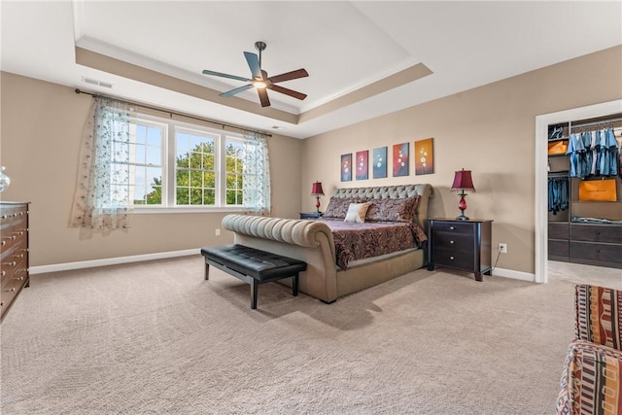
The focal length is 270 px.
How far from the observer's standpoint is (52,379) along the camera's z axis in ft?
4.90

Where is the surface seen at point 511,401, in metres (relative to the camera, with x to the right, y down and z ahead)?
(1.00, 0.96, 1.34)

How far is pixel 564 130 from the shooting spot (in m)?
4.62

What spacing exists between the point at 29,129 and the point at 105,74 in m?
1.28

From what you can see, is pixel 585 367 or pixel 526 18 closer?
pixel 585 367

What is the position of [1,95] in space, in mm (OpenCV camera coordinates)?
(-3867, -1396, 3365)

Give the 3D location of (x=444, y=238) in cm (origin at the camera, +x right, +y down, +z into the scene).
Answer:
(181, 42, 365)

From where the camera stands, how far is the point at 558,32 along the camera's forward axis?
259cm

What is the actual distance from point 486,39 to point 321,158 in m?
3.83

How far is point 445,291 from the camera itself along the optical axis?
2965 mm

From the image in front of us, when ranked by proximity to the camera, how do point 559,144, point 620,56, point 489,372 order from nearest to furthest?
point 489,372 < point 620,56 < point 559,144

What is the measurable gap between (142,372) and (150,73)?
3.71 m

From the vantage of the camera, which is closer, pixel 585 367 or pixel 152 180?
pixel 585 367

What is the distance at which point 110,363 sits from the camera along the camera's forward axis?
1649 mm

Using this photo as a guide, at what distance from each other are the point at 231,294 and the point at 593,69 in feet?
15.1

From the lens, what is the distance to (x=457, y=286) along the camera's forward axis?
124 inches

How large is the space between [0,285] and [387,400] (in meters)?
2.91

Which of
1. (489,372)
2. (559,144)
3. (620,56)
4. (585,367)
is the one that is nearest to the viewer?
(585,367)

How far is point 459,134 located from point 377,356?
137 inches

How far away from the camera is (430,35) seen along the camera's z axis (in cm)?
265

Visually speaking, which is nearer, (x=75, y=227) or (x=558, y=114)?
(x=558, y=114)

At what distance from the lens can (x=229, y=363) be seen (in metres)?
1.66

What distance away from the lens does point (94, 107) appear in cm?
397
